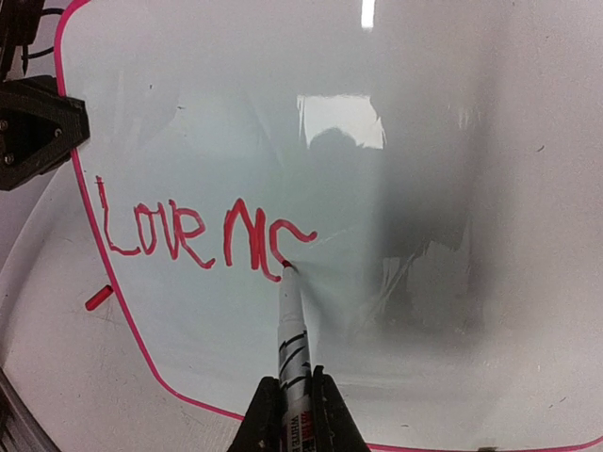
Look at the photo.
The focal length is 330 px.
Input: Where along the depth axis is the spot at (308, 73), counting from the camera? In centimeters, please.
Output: The camera is 10.0 centimeters from the spot at (308, 73).
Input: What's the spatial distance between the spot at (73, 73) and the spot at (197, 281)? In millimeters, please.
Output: 129 millimeters
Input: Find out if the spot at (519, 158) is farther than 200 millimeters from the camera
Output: no
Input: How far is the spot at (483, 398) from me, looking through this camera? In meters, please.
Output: It's roughly 0.134 meters from the lens.
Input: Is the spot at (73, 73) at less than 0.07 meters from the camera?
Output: no
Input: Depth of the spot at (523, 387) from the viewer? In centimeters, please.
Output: Depth: 12.3 centimeters.
